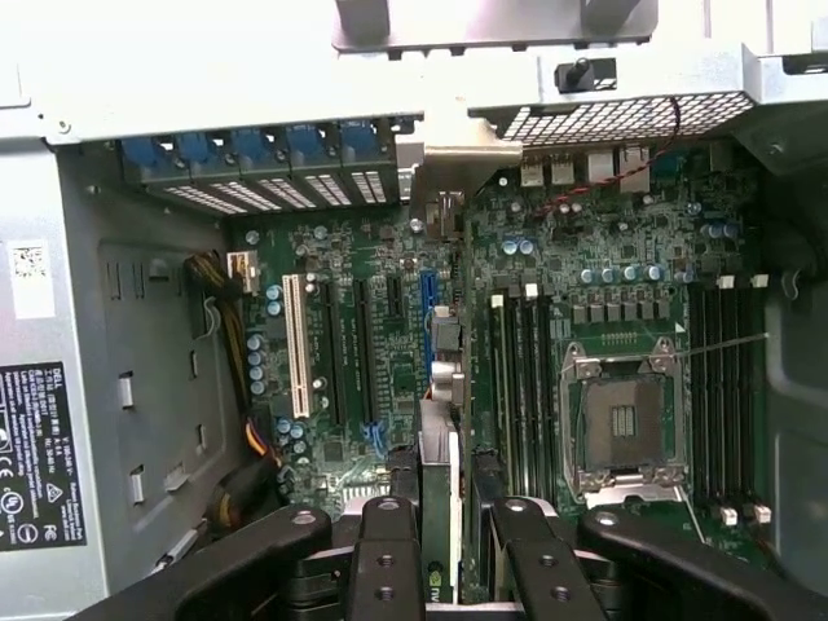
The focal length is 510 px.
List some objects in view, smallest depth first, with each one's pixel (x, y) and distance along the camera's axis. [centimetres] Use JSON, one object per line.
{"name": "black cable bundle", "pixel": [205, 269], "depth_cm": 24.4}
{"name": "green motherboard", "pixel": [603, 339], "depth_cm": 31.5}
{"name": "metal cpu socket", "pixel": [622, 418], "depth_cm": 31.7}

